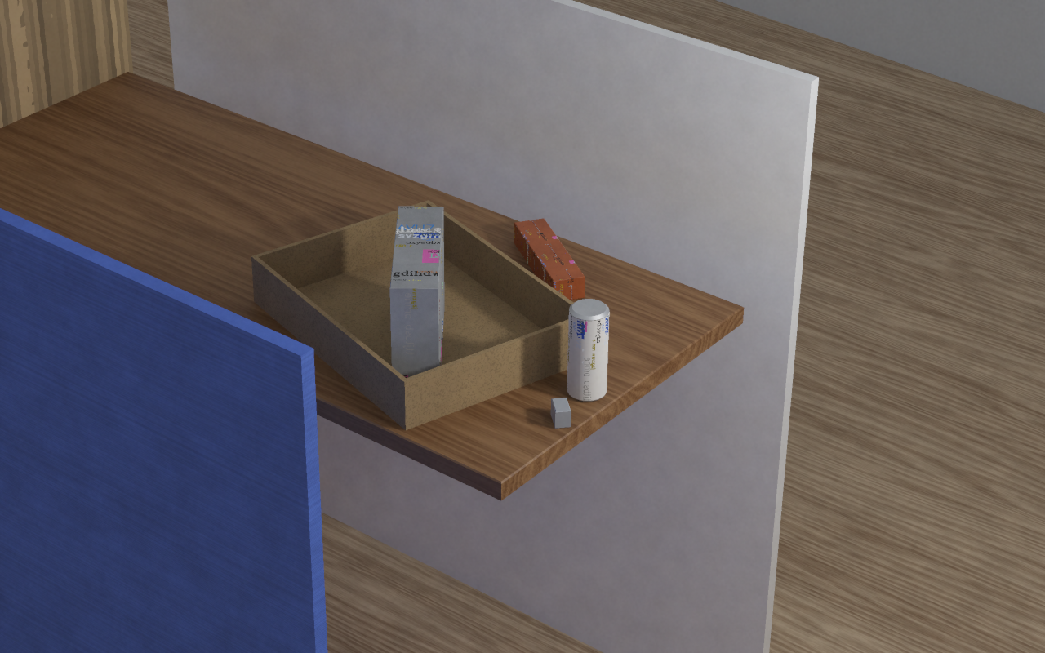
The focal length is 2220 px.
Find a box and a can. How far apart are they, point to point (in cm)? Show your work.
Box: at (549, 258), depth ≈ 322.6 cm
Can: at (588, 350), depth ≈ 291.9 cm
Offset across the image ≈ 13.9 cm
Depth offset = 322.6 − 291.9 = 30.7 cm
Straight-line distance = √(offset across the image² + depth offset²) = √(13.9² + 30.7²) = 33.7 cm
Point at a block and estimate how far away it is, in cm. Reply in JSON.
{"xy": [561, 412], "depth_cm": 289.9}
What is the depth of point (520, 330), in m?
3.12
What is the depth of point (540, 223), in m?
3.32
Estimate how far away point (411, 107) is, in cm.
362.1
